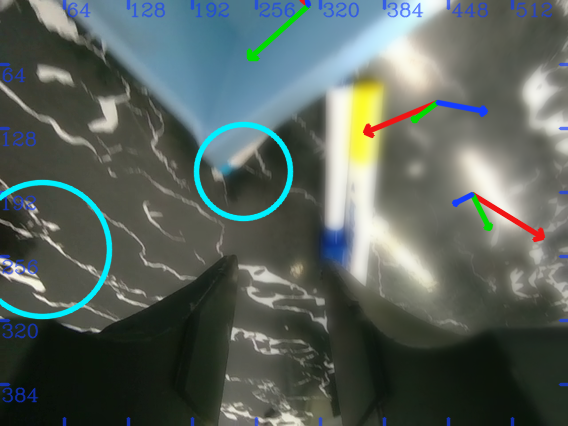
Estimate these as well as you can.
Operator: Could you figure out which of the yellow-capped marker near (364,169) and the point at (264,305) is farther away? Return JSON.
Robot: {"result": "point at (264,305)"}
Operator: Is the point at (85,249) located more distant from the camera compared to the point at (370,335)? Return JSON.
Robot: {"result": true}
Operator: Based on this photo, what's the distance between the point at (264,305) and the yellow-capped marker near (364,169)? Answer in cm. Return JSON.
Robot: {"result_cm": 11.0}
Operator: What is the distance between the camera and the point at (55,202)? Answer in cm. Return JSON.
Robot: {"result_cm": 15.4}
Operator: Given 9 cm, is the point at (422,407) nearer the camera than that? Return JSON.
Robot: {"result": true}
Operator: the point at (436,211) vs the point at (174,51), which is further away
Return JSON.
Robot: {"result": "point at (436,211)"}
